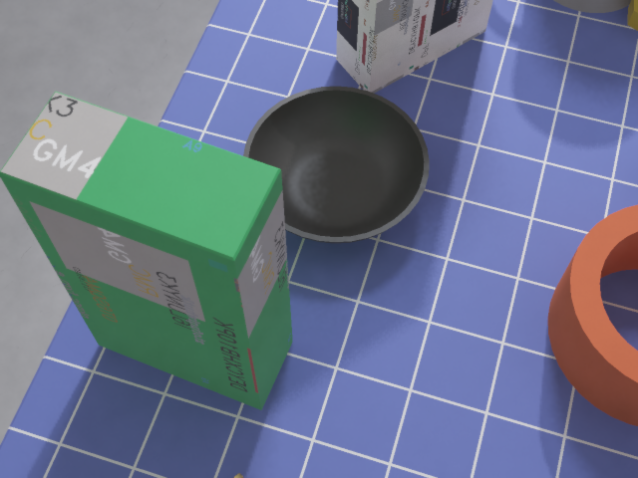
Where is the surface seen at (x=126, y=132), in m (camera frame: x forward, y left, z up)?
(0.327, 0.071, 0.039)

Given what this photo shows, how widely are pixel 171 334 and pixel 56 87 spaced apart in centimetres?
129.4

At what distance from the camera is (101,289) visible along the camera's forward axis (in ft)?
1.263

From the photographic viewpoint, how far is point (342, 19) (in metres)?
0.519

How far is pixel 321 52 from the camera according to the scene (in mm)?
561

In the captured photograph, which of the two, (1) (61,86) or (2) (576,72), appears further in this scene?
(1) (61,86)

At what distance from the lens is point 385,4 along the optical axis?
18.84 inches

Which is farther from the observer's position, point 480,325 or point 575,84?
point 575,84

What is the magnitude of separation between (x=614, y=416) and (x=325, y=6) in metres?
0.312

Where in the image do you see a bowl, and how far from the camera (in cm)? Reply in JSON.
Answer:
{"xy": [342, 162], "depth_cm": 51.6}

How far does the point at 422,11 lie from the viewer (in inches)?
19.91

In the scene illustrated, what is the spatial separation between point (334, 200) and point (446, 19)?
13.0 cm

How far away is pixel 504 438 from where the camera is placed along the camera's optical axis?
44.2 cm

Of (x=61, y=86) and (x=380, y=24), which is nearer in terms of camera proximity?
(x=380, y=24)

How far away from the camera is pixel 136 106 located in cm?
156.8

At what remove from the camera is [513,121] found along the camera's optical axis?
0.535m

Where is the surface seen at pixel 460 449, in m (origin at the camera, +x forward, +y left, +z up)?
(0.440, -0.070, -0.105)

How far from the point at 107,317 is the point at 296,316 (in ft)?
0.344
